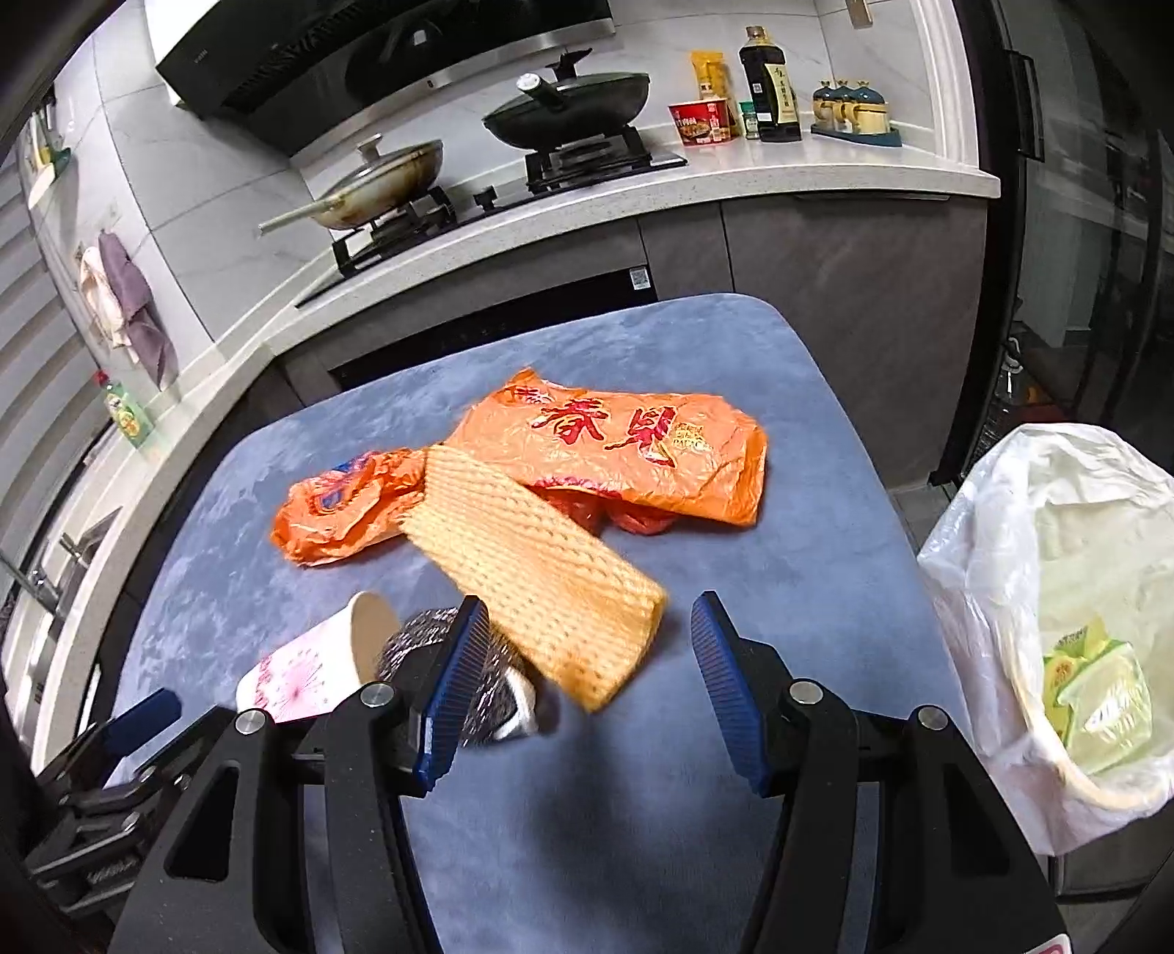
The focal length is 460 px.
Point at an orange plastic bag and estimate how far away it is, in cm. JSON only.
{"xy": [690, 455], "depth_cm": 19.5}
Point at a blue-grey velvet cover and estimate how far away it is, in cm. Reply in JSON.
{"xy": [617, 833], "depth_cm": 13.3}
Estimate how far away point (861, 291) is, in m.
0.588
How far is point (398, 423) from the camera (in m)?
0.363
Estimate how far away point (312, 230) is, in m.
0.923
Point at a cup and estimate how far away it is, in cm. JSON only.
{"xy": [320, 667], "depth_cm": 15.5}
